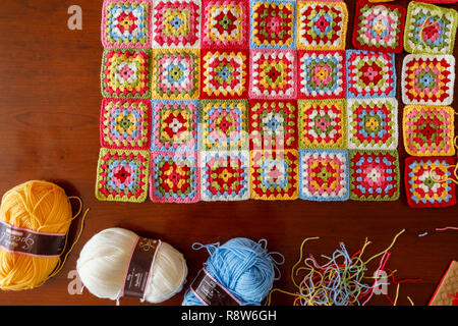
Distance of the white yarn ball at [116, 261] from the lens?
52.7 cm
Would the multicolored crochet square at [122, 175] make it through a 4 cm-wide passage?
No
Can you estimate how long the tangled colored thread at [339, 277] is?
20.6 cm
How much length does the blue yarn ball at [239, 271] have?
12.9 cm
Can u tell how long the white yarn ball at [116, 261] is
14.4 cm
